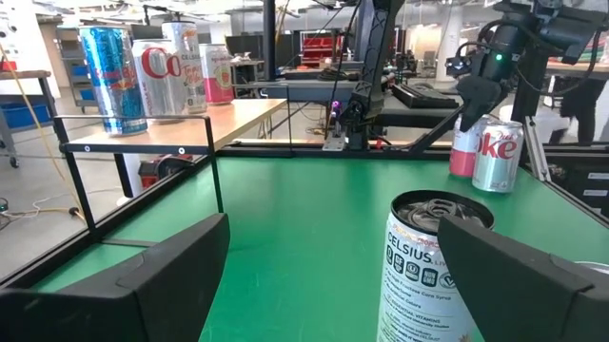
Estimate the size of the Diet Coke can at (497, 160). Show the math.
True size ≈ 12.1 cm
Endpoints: (491, 191), (505, 122)
Apparent size = √((505 - 491)² + (191 - 122)²) = 70 px
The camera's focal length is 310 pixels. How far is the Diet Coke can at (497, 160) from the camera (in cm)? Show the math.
Distance from the camera = focal length × true size / apparent size = 310 × 12.1 / 70 = 53.6 cm
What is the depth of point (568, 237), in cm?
40.6
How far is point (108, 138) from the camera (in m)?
0.40
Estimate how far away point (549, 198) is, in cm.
51.4
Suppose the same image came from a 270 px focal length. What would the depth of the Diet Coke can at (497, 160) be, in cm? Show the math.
Distance from the camera = focal length × true size / apparent size = 270 × 12.1 / 70 = 46.7 cm
